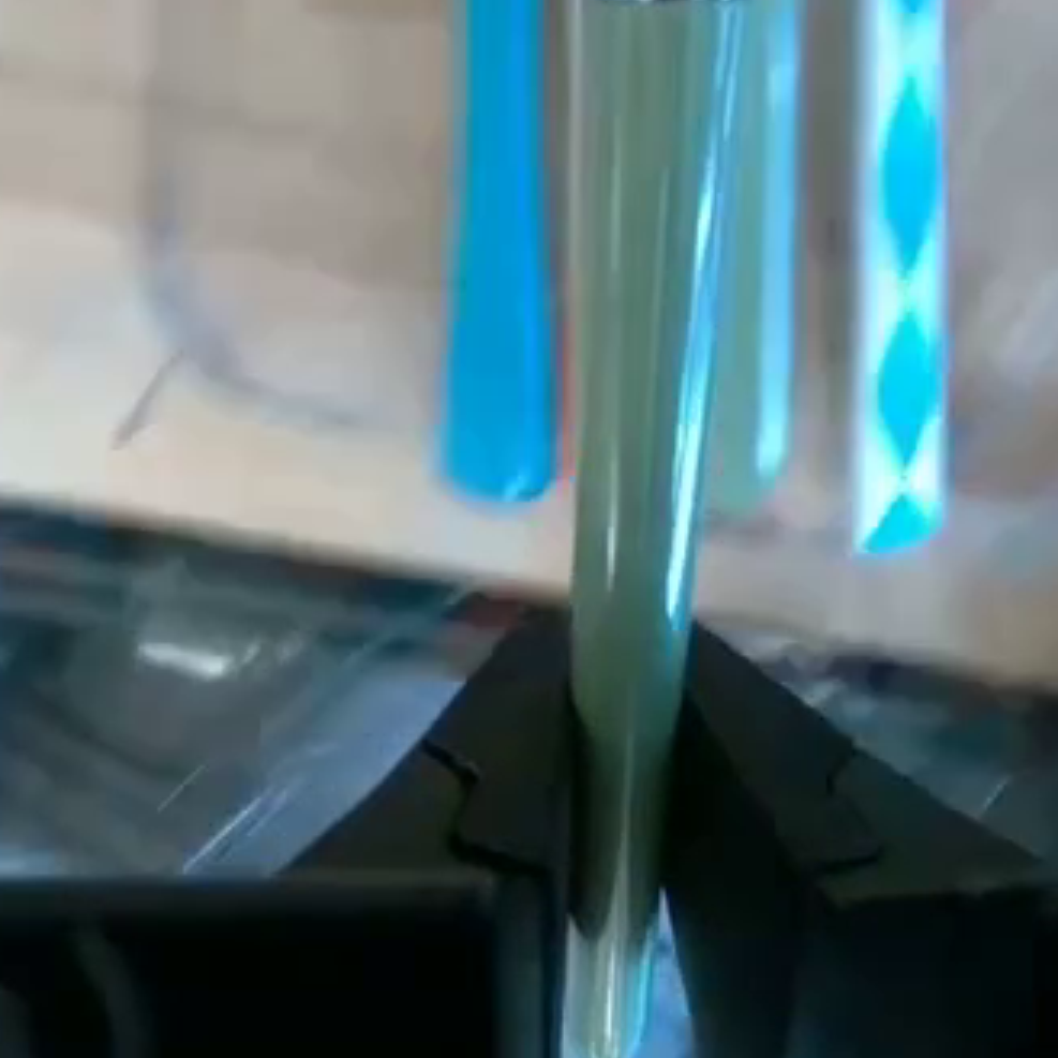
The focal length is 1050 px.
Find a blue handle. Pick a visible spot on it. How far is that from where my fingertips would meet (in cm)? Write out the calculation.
Where the fingertips would meet: at (612, 664), depth ~ 10.9 cm
Blue handle: at (503, 200), depth ~ 15.7 cm
Ahead = object depth - fingertip depth = 15.7 - 10.9 = 4.8 cm
Right of the fingertips ~ -1.2 cm
Down from the fingertips ~ -6.2 cm
Total distance = sqrt(ahead**2 + right**2 + down**2) = sqrt(4.8**2 + (-1.2)**2 + (-6.2)**2) = 7.9 cm
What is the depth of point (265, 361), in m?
0.19
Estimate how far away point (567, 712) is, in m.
0.08
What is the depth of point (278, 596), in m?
0.22
